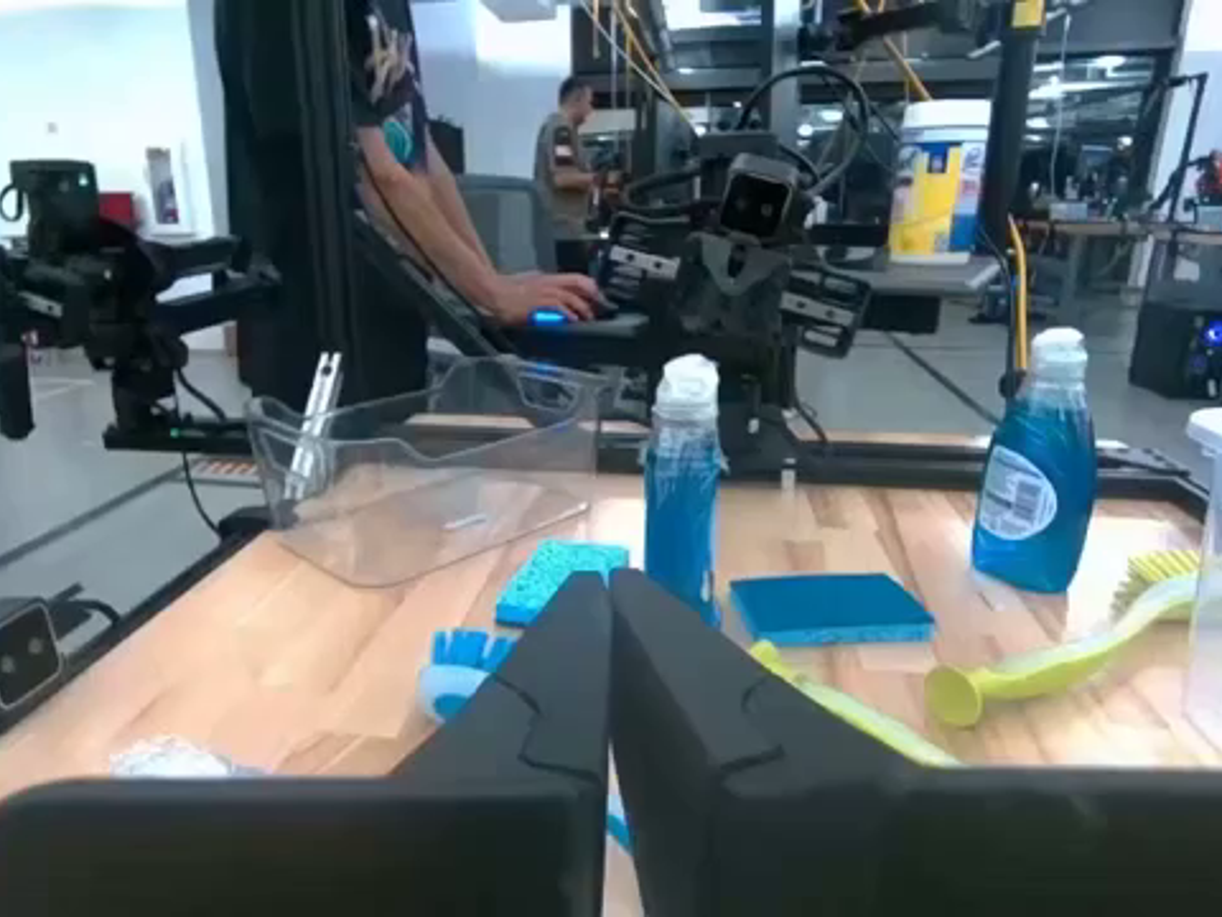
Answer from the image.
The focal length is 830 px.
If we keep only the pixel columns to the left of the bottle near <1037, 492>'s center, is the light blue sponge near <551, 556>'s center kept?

yes

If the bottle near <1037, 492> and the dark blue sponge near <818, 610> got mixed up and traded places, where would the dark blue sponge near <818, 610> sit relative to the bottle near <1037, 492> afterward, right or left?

right

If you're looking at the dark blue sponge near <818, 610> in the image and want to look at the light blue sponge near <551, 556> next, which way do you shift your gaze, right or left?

left

